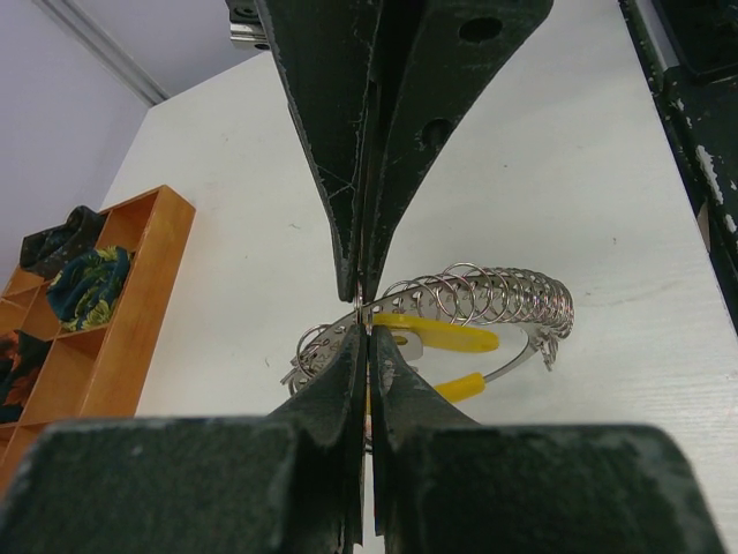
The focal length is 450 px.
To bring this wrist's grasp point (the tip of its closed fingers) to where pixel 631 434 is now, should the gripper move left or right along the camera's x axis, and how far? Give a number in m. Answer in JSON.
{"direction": "right", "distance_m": 0.021}

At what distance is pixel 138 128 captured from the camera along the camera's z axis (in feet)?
2.567

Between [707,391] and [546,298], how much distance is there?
0.114 m

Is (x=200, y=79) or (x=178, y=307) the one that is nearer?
(x=178, y=307)

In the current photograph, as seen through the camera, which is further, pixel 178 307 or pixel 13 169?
pixel 13 169

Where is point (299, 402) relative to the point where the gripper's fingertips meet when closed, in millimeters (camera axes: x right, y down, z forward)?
(-12, 5, -64)

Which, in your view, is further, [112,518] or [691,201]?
[691,201]

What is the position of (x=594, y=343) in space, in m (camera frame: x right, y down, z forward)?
(0.124, 0.038, 0.255)

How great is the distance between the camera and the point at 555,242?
0.973 feet

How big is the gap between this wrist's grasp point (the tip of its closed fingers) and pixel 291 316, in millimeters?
236

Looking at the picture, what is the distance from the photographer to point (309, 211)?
1.416 ft

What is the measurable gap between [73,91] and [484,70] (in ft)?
2.659

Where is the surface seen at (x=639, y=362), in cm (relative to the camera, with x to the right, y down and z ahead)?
(14.1, 4.7, 23.9)

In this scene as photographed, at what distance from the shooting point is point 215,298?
433 millimetres

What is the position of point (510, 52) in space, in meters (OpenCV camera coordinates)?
(0.025, -0.042, 0.085)

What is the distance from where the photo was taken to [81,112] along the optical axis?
0.693m

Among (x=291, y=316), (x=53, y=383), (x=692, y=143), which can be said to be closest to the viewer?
(x=692, y=143)

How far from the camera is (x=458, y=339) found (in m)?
0.165

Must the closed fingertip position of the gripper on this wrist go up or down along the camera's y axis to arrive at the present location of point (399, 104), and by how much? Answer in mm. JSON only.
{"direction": "up", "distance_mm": 56}

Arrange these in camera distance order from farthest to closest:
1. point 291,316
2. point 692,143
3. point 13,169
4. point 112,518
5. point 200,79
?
point 200,79, point 13,169, point 291,316, point 692,143, point 112,518

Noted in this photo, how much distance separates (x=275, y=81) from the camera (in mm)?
606

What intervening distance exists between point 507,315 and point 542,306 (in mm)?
18

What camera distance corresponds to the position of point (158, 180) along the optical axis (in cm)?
62.1

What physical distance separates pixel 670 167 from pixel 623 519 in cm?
32.0

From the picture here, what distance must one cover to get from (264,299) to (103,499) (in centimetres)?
37.8

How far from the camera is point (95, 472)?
0.102ft

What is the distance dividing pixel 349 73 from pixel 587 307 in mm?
229
